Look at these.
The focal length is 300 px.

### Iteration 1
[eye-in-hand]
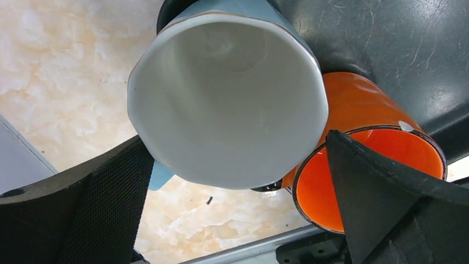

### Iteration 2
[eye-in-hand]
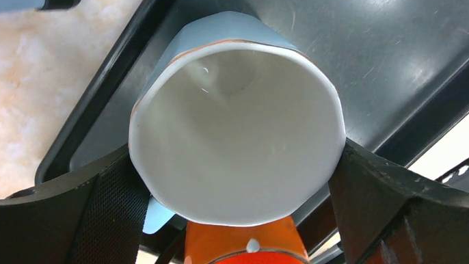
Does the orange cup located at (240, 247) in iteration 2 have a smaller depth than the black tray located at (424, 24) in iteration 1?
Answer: yes
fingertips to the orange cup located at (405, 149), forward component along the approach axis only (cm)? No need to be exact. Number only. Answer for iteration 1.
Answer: 2
